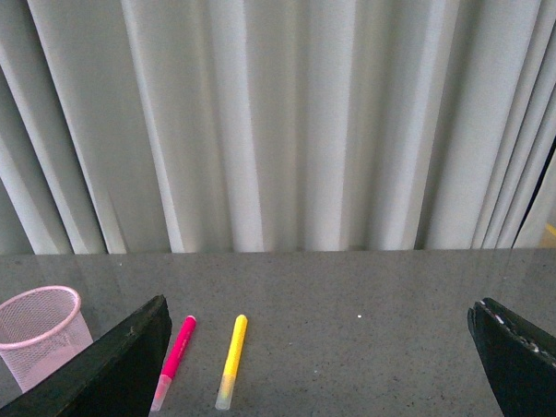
Question: How far apart sideways are the gripper tips and the pink pen near (175,354), and in what direction?
Answer: 141 mm left

Question: Left of the end effector or right of it, where's the cup near (35,340)?
Answer: left

Question: Question for the scene: gripper goes 70 mm ahead in its facing direction — is the cup near (35,340) still beyond it?
Answer: yes

